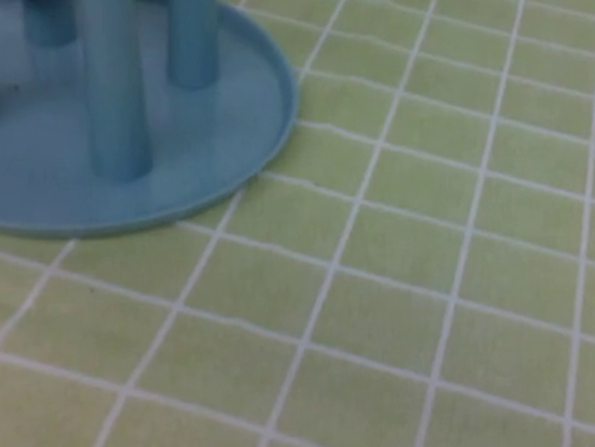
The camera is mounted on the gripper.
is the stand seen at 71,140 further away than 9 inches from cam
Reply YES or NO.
YES
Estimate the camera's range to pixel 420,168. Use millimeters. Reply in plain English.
Along the camera's viewing axis, pixel 420,168 is 394 millimeters out.
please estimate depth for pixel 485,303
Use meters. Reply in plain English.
The z-distance from the camera to pixel 485,303 is 0.343 meters.
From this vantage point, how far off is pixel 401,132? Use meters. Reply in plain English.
Relative to the camera, pixel 401,132 sits at a depth of 0.411 meters.
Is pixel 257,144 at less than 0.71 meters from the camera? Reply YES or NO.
YES
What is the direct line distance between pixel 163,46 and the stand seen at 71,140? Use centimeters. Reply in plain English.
As the crow flies, pixel 163,46 to the stand seen at 71,140 is 7.9 centimeters.
